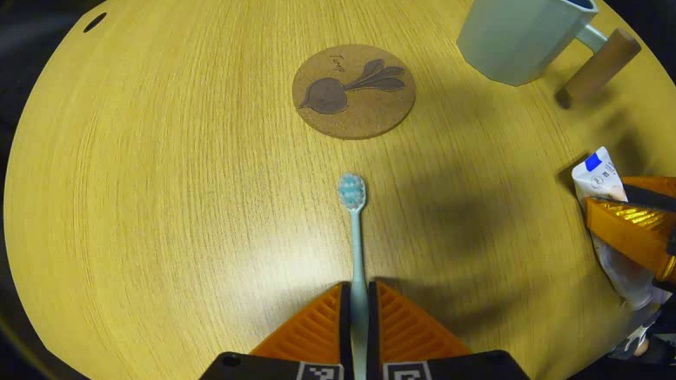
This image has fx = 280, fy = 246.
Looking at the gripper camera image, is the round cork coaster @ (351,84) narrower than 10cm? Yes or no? Yes
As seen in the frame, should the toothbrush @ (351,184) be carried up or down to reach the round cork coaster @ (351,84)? up
